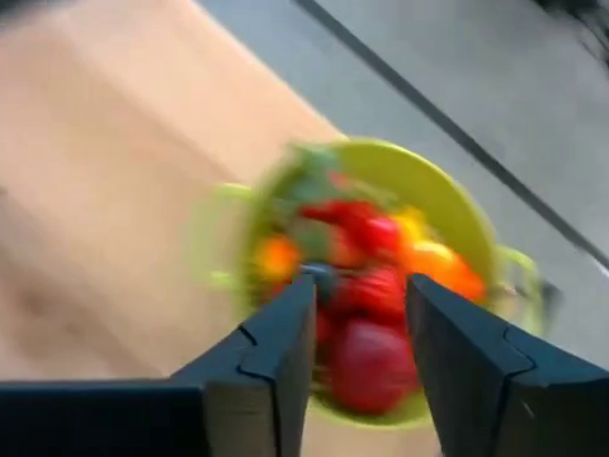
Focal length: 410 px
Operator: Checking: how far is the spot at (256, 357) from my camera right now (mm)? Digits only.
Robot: 65
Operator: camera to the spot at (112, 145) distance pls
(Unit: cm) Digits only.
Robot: 27.3
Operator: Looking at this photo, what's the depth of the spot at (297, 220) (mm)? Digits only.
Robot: 214
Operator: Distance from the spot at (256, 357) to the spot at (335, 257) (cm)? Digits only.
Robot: 14.1
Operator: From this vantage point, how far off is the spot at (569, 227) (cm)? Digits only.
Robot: 169.3
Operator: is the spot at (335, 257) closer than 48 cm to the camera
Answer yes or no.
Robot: Yes.
